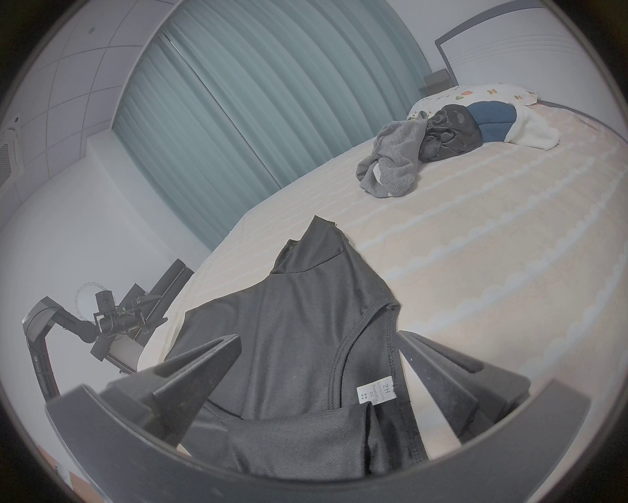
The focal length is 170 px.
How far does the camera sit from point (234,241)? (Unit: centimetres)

87 centimetres.

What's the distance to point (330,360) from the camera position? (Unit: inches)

6 inches.

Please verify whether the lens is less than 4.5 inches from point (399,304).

No.

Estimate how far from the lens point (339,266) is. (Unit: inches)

10 inches.

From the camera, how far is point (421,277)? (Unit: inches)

7 inches.

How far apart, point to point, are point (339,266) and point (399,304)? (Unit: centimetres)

11 centimetres.

